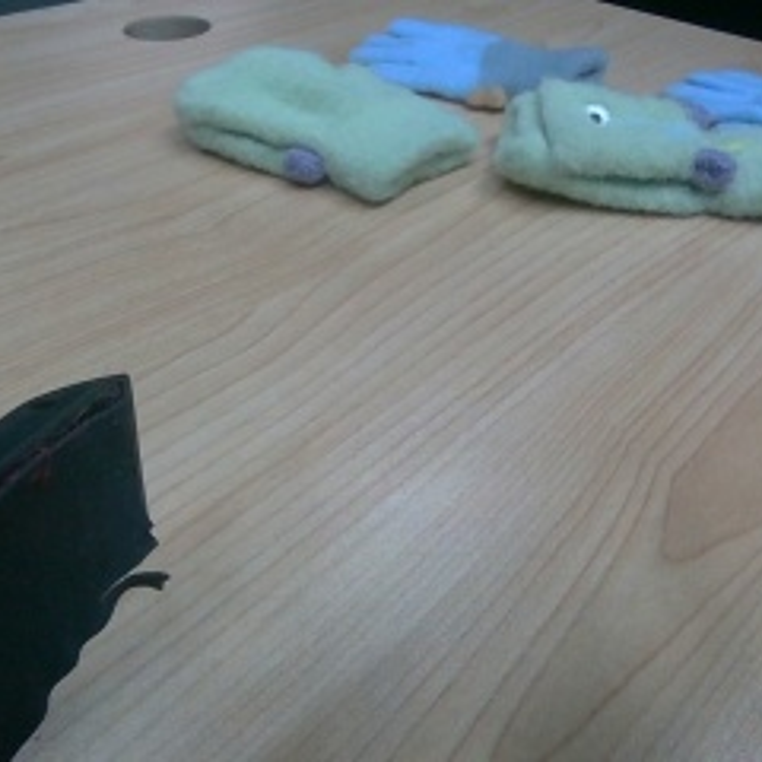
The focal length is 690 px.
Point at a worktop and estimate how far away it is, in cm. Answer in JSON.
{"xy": [376, 477], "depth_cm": 15.9}
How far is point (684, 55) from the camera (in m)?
0.391
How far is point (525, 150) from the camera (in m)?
0.248
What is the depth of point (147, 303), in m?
0.205
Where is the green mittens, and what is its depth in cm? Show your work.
Position in the image: (334, 122)
Edges: (185, 83), (463, 164)
Apparent span = √((463 - 185)² + (164 - 83)²) = 290 px
Physical span ≈ 11.5 cm
Depth = focal length · physical span / apparent span = 690 · 11.5 / 290 = 27.4 cm
